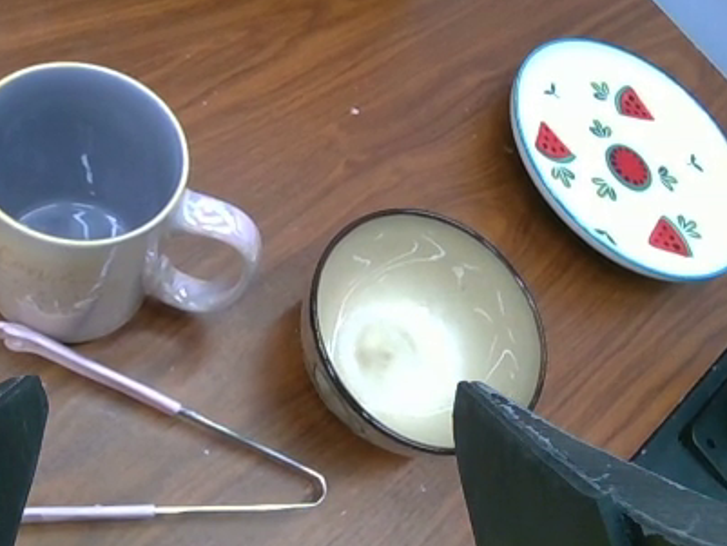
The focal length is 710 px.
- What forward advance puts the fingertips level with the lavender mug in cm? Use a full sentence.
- In the pointing direction, the distance still to close between the jaws and the lavender mug is 18.7 cm.
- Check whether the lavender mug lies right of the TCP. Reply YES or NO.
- NO
